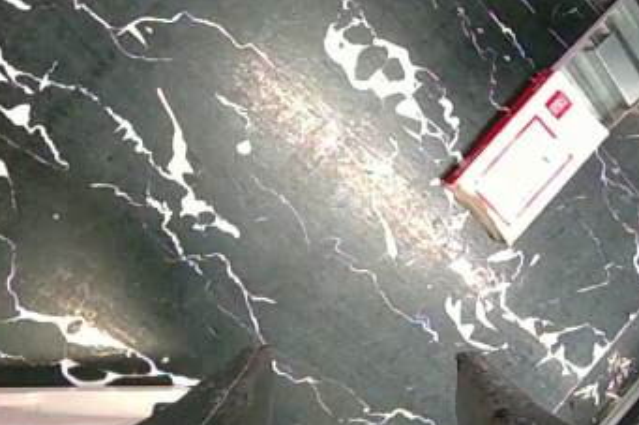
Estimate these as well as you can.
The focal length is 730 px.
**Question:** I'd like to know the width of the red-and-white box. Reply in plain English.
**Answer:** The true width of the red-and-white box is 0.04 metres.

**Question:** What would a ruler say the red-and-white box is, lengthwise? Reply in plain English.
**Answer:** The true length of the red-and-white box, not its pixel size, is 0.07 metres.

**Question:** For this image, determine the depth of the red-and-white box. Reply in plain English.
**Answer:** The z-distance from the camera to the red-and-white box is 0.32 metres.

